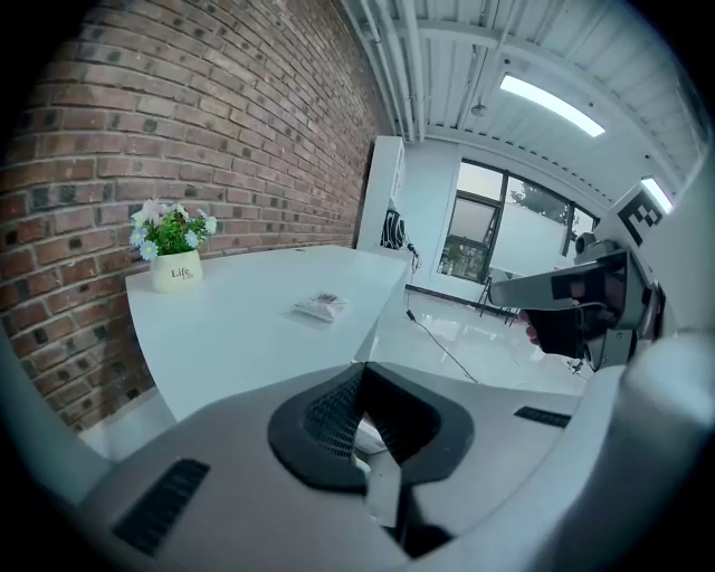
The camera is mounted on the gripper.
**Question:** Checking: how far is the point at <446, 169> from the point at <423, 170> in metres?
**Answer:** Roughly 0.38 meters.

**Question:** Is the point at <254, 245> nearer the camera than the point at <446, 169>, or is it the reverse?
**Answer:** That's the point at <254, 245>.

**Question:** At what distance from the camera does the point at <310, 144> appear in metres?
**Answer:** The depth is 0.75 meters.

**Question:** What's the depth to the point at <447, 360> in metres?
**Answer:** I'd estimate 1.29 meters.

